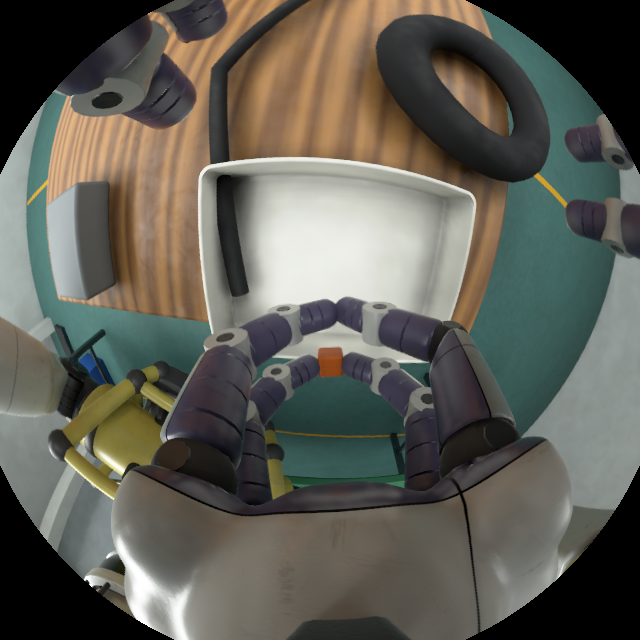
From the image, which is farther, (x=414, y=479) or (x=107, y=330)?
(x=107, y=330)

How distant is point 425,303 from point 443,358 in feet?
0.823

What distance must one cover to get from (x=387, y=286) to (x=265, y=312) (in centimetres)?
18.7

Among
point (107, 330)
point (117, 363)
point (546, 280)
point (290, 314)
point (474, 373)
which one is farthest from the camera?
point (117, 363)

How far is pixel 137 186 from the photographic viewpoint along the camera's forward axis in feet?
0.702

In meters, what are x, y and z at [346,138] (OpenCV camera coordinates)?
(0.035, -0.240, 0.207)

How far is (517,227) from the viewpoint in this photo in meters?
0.939

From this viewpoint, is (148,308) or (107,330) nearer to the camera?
(148,308)

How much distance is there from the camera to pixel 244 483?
0.084m

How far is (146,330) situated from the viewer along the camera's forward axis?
1.340m

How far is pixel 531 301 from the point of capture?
1.197 metres

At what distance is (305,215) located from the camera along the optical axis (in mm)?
252

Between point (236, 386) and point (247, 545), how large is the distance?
68 millimetres

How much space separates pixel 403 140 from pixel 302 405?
5.783ft

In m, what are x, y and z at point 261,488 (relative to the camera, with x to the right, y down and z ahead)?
(-0.031, 0.090, 0.085)

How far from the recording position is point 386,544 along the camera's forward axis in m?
0.018

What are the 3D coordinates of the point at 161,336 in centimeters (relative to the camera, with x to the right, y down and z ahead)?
(-126.9, 13.2, 136.3)

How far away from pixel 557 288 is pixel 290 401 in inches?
111.10

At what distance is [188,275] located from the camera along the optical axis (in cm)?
29.5

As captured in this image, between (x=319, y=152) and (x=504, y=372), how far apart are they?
8.091 ft

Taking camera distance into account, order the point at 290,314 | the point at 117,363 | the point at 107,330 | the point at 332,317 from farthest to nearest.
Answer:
the point at 117,363 > the point at 107,330 > the point at 332,317 > the point at 290,314

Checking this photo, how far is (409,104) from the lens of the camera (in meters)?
0.144

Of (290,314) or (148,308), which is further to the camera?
(148,308)
